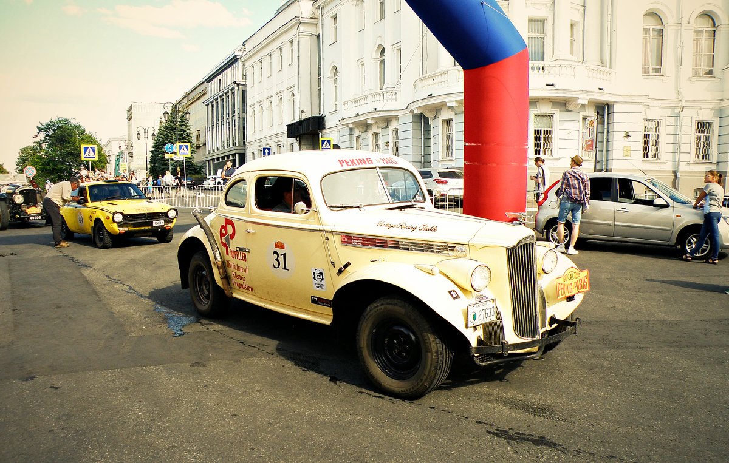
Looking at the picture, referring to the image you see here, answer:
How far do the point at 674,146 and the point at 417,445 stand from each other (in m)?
28.4

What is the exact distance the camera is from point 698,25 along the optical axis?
87.8 ft

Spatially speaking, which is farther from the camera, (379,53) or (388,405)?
(379,53)

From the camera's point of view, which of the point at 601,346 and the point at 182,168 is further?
the point at 182,168

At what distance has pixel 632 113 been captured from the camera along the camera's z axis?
86.2 ft

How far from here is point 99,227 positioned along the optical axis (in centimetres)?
1379

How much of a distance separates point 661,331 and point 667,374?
161 cm

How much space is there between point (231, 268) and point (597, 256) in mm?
8280

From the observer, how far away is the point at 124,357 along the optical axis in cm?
552

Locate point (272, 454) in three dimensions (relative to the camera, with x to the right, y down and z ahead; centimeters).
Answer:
(-59, 143, 350)

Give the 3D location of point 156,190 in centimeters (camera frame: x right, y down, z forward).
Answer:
(-1114, -218, 2931)

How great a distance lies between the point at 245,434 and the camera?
149 inches

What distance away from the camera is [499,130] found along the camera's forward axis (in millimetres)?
7965

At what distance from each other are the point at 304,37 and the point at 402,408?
4288 cm

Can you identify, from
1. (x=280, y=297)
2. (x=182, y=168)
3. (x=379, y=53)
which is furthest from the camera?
(x=182, y=168)

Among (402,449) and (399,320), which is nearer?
(402,449)

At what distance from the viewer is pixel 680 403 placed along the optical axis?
425 cm

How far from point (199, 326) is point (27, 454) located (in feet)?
10.2

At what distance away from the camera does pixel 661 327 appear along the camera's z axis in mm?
6453

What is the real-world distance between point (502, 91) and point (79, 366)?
6.35 m

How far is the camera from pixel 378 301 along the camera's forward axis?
4438mm

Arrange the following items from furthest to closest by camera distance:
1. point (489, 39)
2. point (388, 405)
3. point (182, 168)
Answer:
point (182, 168) > point (489, 39) > point (388, 405)

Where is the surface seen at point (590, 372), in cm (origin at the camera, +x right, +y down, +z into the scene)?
(205, 128, 496)
